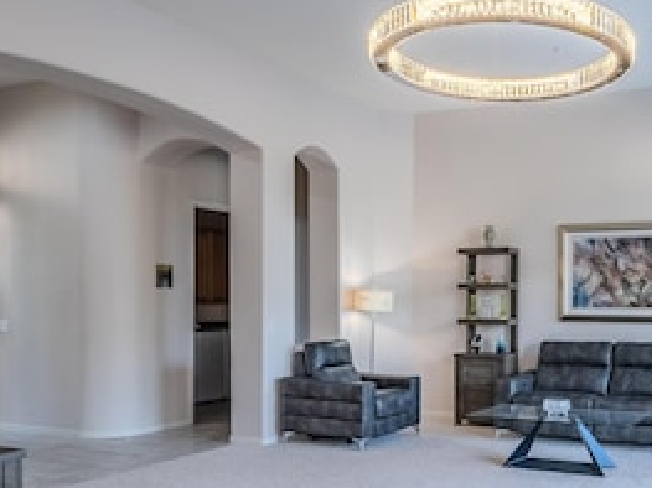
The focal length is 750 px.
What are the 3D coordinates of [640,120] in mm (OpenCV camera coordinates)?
(3178, -1271, 7221)

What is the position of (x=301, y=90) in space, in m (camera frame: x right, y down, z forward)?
(-0.17, -1.47, 7.68)

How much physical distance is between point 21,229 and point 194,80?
2.90 meters

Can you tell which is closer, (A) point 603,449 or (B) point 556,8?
(B) point 556,8

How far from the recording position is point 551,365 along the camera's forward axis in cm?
720

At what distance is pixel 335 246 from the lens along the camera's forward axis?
26.3 ft

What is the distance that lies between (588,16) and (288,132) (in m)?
4.26

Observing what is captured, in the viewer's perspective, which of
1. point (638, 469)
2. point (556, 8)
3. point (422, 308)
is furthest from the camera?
point (422, 308)

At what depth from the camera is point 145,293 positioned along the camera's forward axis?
8214 mm

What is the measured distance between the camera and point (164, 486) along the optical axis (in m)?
5.53

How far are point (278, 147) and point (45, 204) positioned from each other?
8.06ft

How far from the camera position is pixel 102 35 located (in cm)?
587

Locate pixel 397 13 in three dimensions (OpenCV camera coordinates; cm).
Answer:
(38, -112, 380)

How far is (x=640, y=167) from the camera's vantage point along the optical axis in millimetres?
7191

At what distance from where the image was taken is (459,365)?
25.6 ft

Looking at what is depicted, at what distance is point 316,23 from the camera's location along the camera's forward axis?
20.4 ft

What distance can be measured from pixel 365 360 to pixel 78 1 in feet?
14.4

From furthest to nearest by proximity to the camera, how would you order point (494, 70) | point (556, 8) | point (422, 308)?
1. point (422, 308)
2. point (494, 70)
3. point (556, 8)

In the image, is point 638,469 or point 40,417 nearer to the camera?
point 638,469

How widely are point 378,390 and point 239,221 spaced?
2001 millimetres

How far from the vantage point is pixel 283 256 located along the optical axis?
7.33 metres

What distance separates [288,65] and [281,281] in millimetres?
1995
